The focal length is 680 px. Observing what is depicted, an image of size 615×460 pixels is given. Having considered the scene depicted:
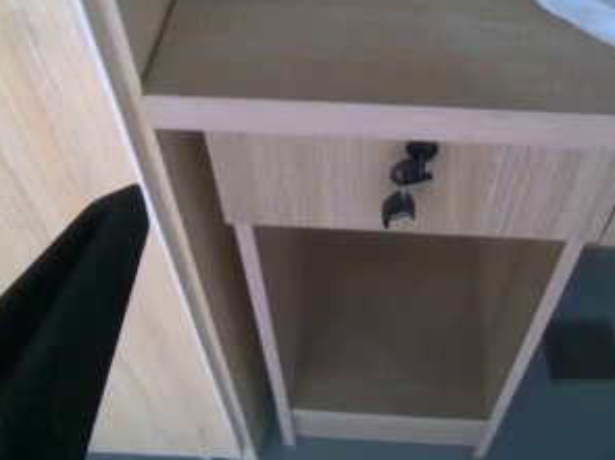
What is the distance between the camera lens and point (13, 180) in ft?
1.614

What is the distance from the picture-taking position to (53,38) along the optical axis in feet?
1.270

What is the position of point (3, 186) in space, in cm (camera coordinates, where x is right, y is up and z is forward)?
(-21.8, 3.1, 50.0)

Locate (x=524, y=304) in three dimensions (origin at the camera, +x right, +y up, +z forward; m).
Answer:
(0.233, -0.081, 0.723)

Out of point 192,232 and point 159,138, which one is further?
point 192,232

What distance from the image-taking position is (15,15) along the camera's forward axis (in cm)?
37.9

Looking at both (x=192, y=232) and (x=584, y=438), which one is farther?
(x=584, y=438)

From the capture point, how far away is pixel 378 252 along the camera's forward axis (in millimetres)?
1081

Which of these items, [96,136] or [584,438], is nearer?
[96,136]

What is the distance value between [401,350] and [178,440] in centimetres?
33.0

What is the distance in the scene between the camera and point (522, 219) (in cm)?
51.0

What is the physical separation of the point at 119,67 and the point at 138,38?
23 millimetres

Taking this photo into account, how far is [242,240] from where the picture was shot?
1.927 feet

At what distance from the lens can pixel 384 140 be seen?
445mm

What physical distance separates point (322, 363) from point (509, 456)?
325 millimetres

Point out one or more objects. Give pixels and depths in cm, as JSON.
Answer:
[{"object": "counter", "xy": [326, 3], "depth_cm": 47.9}, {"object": "key lock", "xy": [403, 182], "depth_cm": 45.9}, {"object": "drawer", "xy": [305, 190], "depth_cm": 50.1}]

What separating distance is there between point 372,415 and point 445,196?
0.516m

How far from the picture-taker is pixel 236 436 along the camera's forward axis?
0.877 metres
